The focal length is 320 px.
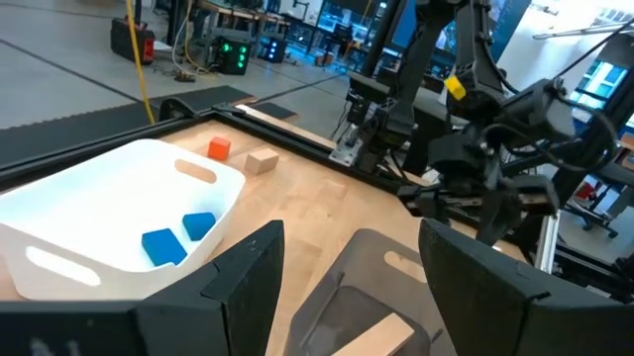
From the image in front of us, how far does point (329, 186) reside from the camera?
621mm

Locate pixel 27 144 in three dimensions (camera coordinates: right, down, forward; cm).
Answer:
(-159.5, -19.8, 173.1)

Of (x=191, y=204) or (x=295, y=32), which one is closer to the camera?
(x=191, y=204)

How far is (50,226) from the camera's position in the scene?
285mm

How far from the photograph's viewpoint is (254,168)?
56.7 cm

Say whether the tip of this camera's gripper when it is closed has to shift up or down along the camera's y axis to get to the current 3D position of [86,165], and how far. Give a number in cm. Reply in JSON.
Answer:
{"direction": "up", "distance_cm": 3.4}

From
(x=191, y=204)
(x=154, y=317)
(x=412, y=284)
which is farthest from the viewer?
(x=191, y=204)

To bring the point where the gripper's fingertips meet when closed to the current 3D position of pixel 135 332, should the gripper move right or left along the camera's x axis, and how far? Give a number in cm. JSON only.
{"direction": "left", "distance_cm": 3.1}

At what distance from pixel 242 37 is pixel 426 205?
4592 millimetres

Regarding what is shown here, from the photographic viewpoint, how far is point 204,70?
402.4 centimetres

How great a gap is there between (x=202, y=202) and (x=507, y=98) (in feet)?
1.346

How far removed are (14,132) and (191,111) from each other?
1.871 metres

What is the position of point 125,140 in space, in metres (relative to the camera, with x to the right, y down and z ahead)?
(-0.300, -0.062, 0.491)

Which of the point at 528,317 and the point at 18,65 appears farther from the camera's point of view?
the point at 18,65

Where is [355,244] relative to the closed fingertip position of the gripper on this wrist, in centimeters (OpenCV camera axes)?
(3.0, 5.4, 25.7)

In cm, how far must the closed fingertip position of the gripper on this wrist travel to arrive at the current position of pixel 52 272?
24.3

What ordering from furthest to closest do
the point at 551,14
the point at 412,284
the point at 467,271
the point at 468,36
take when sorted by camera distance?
the point at 551,14 → the point at 468,36 → the point at 412,284 → the point at 467,271

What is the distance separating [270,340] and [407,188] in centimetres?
27.3

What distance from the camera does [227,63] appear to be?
4.255 metres

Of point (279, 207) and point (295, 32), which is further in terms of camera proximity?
point (295, 32)

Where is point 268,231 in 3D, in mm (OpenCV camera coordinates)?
(-15, 15, 93)

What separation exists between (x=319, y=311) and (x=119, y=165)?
10.67 inches

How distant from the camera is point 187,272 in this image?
0.296 m

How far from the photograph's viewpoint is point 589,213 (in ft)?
11.517

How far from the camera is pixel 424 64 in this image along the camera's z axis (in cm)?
62.1

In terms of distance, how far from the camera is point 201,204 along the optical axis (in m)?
0.406

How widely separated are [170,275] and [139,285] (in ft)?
0.087
